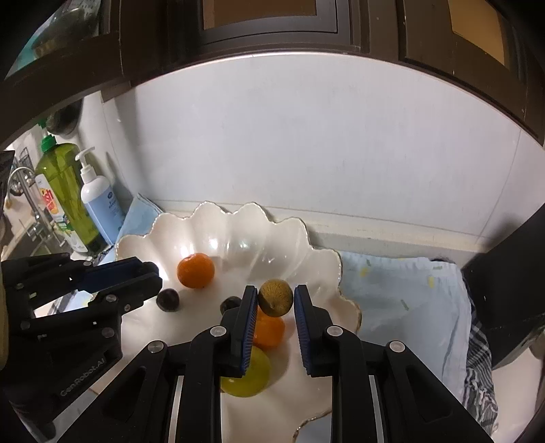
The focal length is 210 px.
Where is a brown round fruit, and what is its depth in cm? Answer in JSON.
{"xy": [275, 297], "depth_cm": 11.4}
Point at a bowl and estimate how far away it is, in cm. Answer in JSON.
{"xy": [316, 269], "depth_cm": 19.8}
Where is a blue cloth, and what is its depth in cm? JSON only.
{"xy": [402, 292], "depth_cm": 21.2}
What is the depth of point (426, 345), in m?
0.16
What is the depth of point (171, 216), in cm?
25.0
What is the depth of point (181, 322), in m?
0.20
